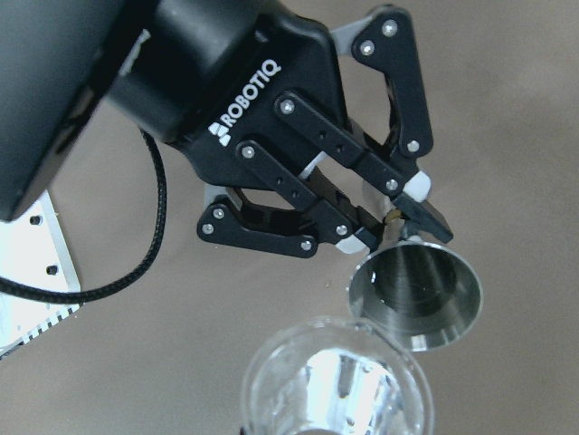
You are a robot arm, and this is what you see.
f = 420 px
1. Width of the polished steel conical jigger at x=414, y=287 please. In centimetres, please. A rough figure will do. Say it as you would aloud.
Four centimetres
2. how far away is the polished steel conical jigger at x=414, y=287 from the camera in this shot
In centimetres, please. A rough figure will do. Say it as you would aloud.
Seventeen centimetres
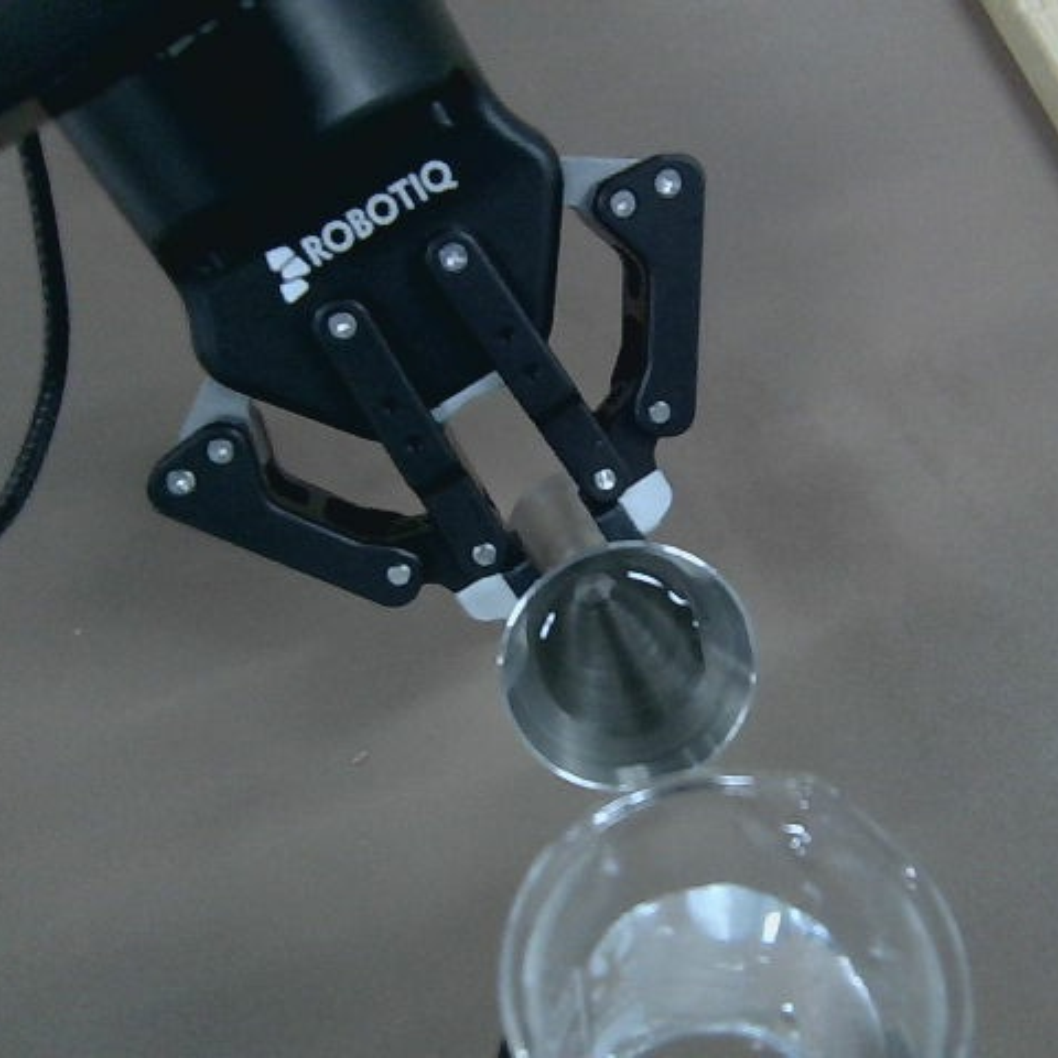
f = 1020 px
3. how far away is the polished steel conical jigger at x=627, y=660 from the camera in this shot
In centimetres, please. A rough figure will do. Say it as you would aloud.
Twenty centimetres
